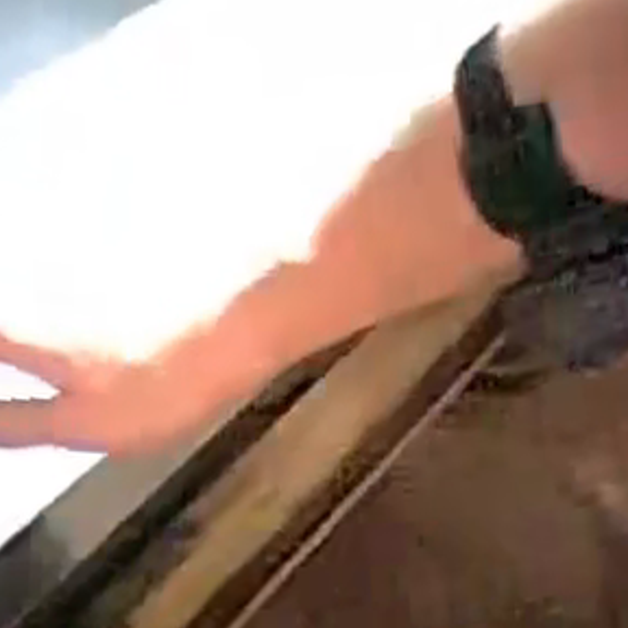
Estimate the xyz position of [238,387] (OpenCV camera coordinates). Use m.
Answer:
(-0.031, 0.030, 0.626)

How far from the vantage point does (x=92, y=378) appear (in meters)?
0.629

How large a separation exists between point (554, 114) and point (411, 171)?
0.072 meters

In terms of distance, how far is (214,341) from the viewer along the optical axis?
61.4 cm

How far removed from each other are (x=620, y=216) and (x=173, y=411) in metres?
0.205

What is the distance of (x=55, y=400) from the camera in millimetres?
640

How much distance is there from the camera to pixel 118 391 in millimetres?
626

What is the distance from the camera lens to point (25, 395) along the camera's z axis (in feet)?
2.148

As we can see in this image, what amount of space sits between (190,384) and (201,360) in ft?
0.044

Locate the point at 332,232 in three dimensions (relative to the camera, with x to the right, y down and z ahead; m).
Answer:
(0.007, -0.030, 0.574)

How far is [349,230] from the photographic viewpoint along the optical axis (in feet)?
1.882

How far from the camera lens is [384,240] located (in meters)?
0.579

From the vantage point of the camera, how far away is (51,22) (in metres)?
1.122

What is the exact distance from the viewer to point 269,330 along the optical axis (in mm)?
608

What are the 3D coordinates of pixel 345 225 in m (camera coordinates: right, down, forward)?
(0.012, -0.033, 0.573)
